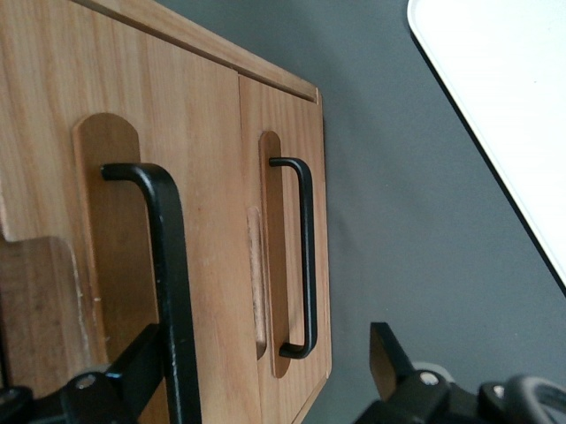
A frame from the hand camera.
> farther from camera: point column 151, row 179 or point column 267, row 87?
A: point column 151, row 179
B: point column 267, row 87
B: point column 267, row 87
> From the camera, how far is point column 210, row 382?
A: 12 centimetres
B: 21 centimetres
B: 21 centimetres
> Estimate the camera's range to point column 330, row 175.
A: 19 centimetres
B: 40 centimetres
B: 40 centimetres
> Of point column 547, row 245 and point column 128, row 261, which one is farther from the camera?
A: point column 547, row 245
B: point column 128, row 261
A: point column 547, row 245
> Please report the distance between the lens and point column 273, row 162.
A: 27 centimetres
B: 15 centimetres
A: 27 centimetres
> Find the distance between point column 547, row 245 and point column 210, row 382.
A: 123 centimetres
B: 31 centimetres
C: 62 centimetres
B: 31 centimetres
